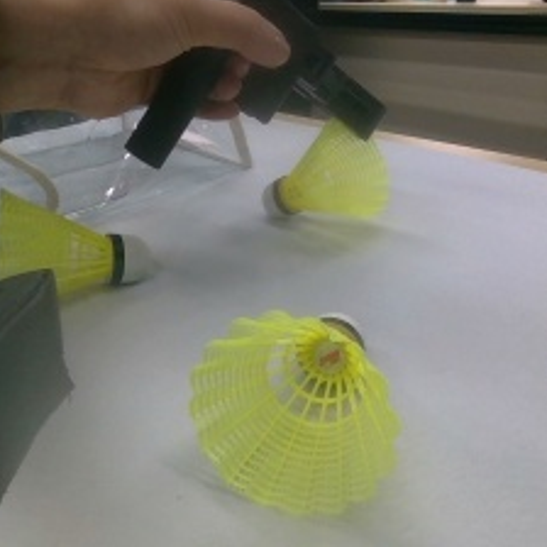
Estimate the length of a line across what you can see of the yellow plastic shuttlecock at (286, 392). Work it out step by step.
Physical span ≈ 6.2 cm
Opposite edges: (261, 316), (326, 511)
Apparent span = √((326 − 261)² + (511 − 316)²) = 206 px
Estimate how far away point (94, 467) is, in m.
0.180
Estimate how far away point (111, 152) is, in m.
0.519
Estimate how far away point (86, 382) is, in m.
0.221
